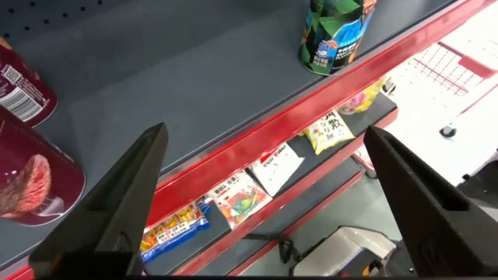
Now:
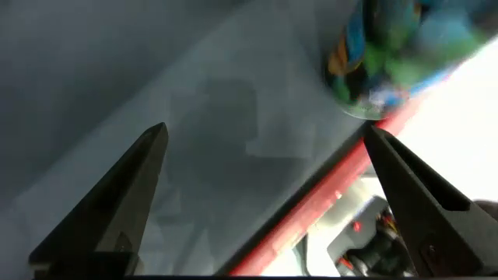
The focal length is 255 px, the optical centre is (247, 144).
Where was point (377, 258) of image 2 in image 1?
out of view
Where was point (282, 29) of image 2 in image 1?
[279, 30]
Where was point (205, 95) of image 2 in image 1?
[227, 55]
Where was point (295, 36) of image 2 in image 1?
[285, 34]
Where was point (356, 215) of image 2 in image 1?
[344, 265]
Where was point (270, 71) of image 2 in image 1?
[268, 48]
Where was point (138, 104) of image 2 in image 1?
[186, 55]
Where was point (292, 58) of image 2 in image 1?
[282, 43]
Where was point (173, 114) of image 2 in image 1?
[206, 61]
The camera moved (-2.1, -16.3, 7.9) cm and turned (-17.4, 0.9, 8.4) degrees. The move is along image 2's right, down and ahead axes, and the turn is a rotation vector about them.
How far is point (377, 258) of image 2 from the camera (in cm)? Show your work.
In image 1: out of view, so can't triangulate
Estimated depth ≈ 87.6 cm
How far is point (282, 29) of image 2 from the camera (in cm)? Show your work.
In image 1: (279, 30)
Lens distortion: small
Without the rotation = (279, 30) rotated by (17.4, -0.9, -8.4) degrees = (254, -85)
Shift in y = -85 - 29 = -114 px
Pixels from centre = -85 - 144 = -229 px
Depth = (focal length × move down - pixels from centre × move ahead) / shift = (255 × (-16.3) - (-229) × 7.9) / (-114) = (-4156.5 - (-1809.1)) / (-114) = -2347.4 / (-114) = 20.6 cm
